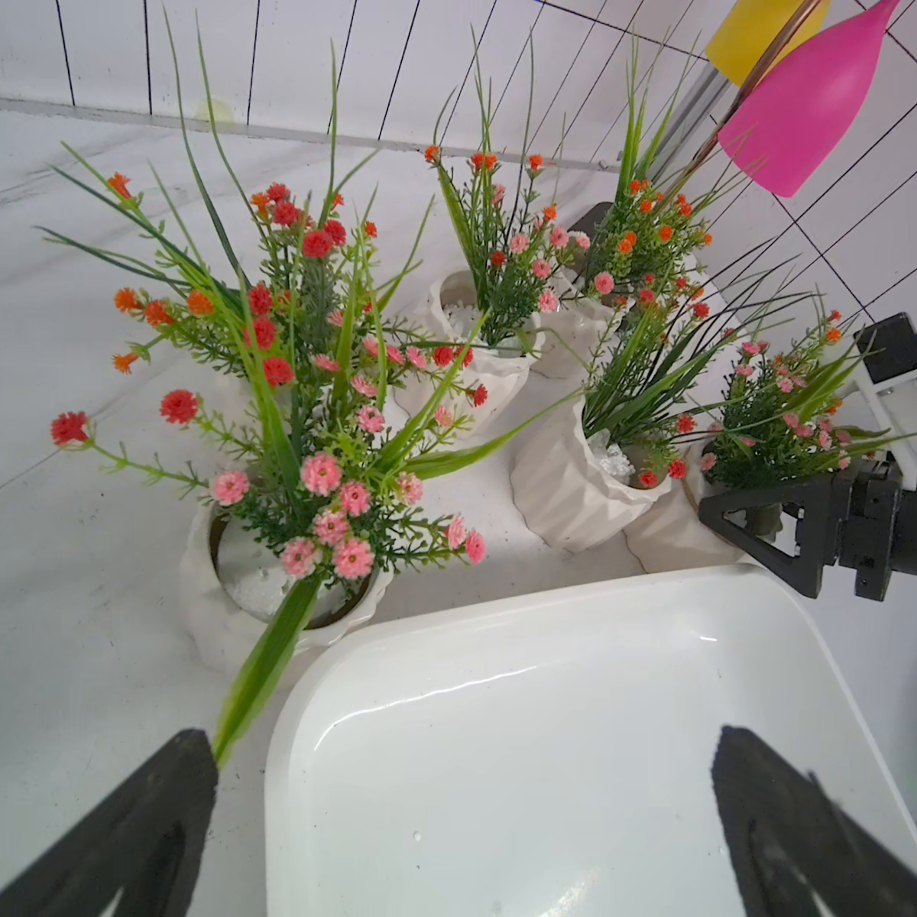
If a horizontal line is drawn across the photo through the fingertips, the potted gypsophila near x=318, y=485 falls above it.
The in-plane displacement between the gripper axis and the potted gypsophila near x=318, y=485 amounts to 36 mm left and 19 mm up.
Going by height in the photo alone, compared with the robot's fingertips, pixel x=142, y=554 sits higher.
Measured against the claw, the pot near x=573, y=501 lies right.
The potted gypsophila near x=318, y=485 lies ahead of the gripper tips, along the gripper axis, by 59 mm.
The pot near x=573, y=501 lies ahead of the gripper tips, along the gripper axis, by 224 mm.
